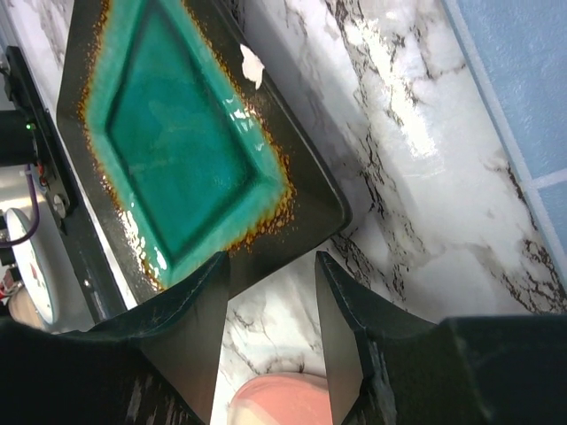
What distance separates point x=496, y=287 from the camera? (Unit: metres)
around 0.115 metres

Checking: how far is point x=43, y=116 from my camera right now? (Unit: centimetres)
around 39.0 centimetres

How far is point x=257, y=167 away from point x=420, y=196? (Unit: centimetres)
around 7.2 centimetres

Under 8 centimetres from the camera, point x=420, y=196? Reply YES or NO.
NO

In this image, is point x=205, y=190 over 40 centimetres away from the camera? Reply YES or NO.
NO

